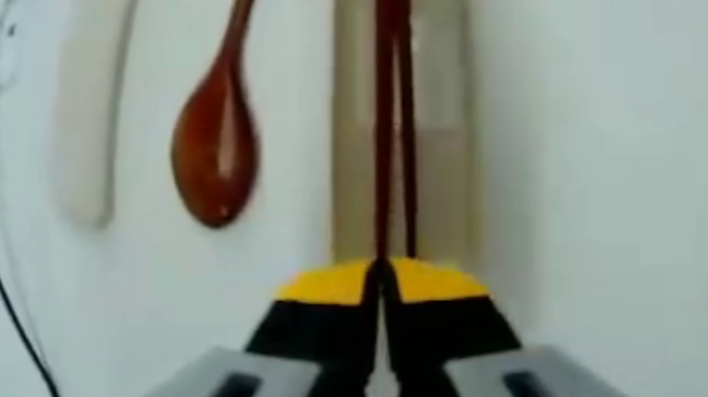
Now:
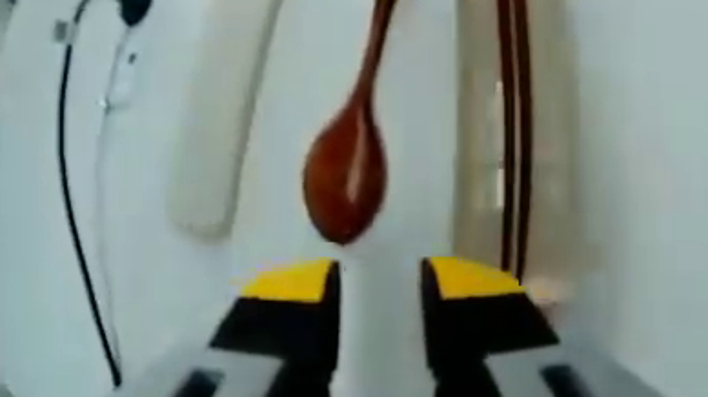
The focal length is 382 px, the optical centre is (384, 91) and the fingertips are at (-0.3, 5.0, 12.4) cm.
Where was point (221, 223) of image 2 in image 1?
[101, 211]
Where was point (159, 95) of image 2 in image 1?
[36, 71]
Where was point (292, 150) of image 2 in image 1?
[162, 124]
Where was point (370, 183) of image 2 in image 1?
[242, 158]
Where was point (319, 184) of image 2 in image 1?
[189, 163]
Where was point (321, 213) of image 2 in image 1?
[193, 195]
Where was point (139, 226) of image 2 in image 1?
[34, 220]
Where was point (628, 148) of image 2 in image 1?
[537, 112]
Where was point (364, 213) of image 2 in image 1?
[239, 193]
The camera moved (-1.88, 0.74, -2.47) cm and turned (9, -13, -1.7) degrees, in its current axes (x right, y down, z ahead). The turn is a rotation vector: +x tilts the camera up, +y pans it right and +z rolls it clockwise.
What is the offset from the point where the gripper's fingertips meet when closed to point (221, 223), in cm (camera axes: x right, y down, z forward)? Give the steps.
Match in image 1: (101, 211)
Lens distortion: too large to triangulate
Depth ≈ 19.0 cm
Right of the camera ≈ -9.1 cm
Down from the camera ≈ 7.3 cm
Offset = (right, down, depth) - fingertips = (-9.1, 7.3, 19.0) - (-0.3, 5.0, 12.4) = (-8.8, 2.3, 6.6) cm
Between the fingers? no
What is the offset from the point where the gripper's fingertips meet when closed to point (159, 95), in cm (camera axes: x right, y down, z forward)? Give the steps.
Match in image 1: (36, 71)
Lens distortion: too large to triangulate
Depth ≈ 23.9 cm
Right of the camera ≈ -16.1 cm
Down from the camera ≈ 0.3 cm
Offset = (right, down, depth) - fingertips = (-16.1, 0.3, 23.9) - (-0.3, 5.0, 12.4) = (-15.8, -4.7, 11.5) cm
Between the fingers? no
